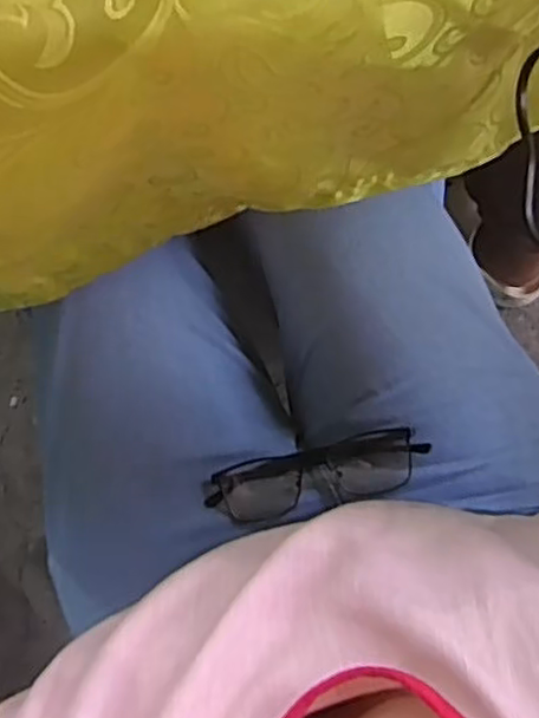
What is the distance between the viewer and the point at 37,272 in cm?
43.7

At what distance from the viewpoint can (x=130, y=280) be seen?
0.507 meters

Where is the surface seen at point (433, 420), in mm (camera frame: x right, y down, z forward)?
(105, 40, 497)

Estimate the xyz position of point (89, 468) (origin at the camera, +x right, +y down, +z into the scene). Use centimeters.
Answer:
(-12.0, 7.3, 51.1)

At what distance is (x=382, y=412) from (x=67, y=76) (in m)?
0.308

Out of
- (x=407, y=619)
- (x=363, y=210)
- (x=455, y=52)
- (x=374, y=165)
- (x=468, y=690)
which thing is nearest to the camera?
(x=468, y=690)

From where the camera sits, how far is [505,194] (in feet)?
2.896

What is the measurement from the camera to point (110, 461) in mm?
505

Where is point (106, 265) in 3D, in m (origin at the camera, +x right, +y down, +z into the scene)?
(-0.101, -0.058, 0.477)

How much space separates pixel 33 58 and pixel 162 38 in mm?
44

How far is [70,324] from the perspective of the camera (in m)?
0.510

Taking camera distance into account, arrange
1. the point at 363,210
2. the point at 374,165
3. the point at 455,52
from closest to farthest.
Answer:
the point at 455,52 → the point at 374,165 → the point at 363,210

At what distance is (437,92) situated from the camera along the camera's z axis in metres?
0.356

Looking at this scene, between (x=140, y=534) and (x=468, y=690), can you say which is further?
(x=140, y=534)

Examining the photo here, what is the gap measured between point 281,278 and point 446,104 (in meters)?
0.193

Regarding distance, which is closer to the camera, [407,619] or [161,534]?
[407,619]

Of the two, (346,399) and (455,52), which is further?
(346,399)

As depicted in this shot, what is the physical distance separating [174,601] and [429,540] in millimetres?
119

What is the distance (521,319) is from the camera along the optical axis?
42.11 inches

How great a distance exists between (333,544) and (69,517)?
246mm

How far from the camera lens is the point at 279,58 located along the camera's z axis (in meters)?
0.280

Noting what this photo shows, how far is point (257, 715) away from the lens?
276 mm

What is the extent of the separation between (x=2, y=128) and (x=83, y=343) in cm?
25.0
